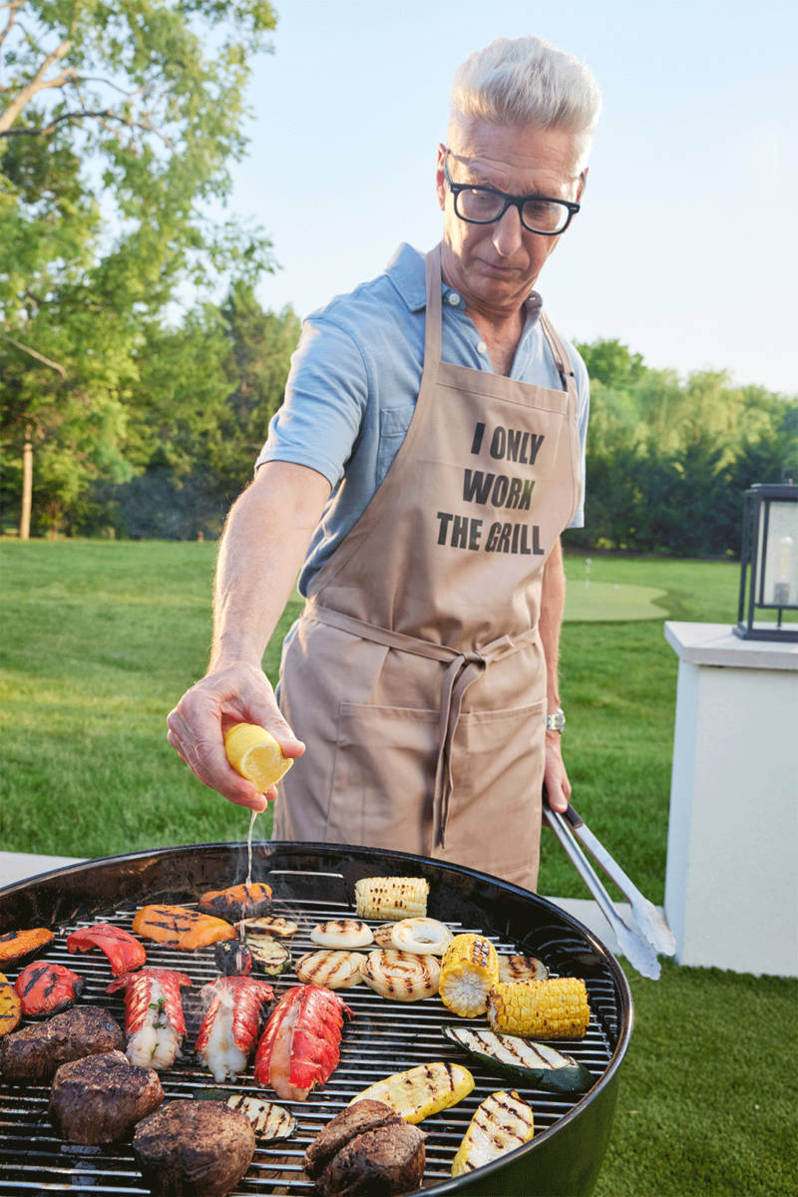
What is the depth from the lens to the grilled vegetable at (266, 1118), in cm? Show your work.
Edge pixels: (235, 1094), (275, 1140)
Actual size across the line of sight ≈ 5.5 cm
Size in the image = √((275 - 235)² + (1140 - 1094)²) = 61 px
Focal length ≈ 920 px
Distance from the camera = focal length × actual size / size in the image = 920 × 5.5 / 61 = 83.0 cm
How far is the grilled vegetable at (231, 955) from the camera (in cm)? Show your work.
Edge pixels: (214, 957), (252, 957)
Actual size across the line of sight ≈ 4.4 cm
Size in the image = 252 - 214 = 38 px
Distance from the camera = focal length × actual size / size in the image = 920 × 4.4 / 38 = 106.5 cm
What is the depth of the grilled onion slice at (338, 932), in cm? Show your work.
Edge pixels: (310, 934), (373, 934)
Actual size across the line of sight ≈ 7.9 cm
Size in the image = 373 - 310 = 63 px
Distance from the camera = focal length × actual size / size in the image = 920 × 7.9 / 63 = 115.4 cm
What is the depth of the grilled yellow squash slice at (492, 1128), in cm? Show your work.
Edge pixels: (451, 1167), (534, 1123)
Actual size across the line of sight ≈ 8.2 cm
Size in the image = √((534 - 451)² + (1167 - 1123)²) = 94 px
Distance from the camera = focal length × actual size / size in the image = 920 × 8.2 / 94 = 80.3 cm
